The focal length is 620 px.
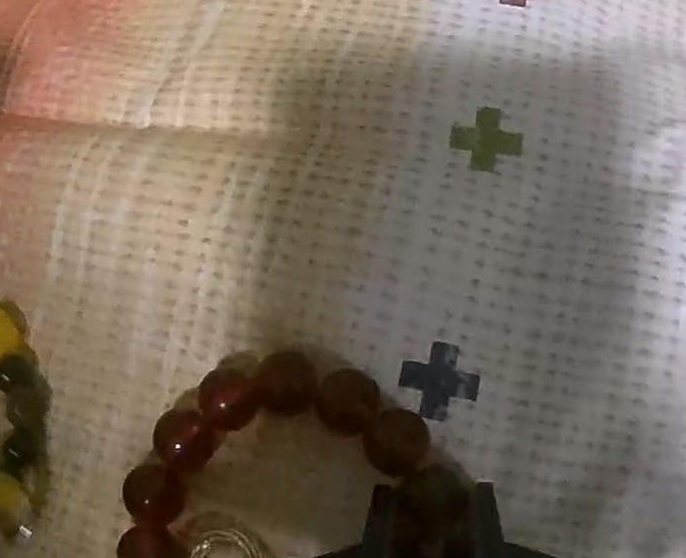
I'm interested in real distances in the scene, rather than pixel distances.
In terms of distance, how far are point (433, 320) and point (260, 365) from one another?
3.6cm

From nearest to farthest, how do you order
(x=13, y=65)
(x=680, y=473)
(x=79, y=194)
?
(x=680, y=473) → (x=79, y=194) → (x=13, y=65)

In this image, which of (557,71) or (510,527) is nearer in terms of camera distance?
(510,527)

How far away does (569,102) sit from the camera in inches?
5.41

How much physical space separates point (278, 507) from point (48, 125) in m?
0.122

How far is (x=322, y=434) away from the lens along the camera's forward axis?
0.392 feet

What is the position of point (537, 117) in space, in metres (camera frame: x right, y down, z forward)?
(0.045, -0.039, 0.137)

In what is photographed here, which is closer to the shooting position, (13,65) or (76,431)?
(76,431)

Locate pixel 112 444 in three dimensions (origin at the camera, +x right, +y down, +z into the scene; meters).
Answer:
(-0.051, 0.034, 0.124)

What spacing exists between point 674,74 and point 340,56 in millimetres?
87

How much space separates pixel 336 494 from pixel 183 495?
0.107 ft

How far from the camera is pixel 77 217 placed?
0.476ft

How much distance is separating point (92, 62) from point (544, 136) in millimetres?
129

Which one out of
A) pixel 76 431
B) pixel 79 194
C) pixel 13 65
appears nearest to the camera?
pixel 76 431

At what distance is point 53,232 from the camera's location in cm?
14.5

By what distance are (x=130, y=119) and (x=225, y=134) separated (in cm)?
3.0

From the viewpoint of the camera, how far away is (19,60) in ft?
0.556

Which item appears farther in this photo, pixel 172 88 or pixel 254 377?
pixel 172 88

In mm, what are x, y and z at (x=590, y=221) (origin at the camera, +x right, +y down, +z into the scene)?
(53, -14, 126)

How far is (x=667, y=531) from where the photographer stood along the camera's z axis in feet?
0.329

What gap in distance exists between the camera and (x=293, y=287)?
0.430 ft

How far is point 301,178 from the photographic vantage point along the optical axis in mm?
140

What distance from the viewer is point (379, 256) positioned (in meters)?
0.131
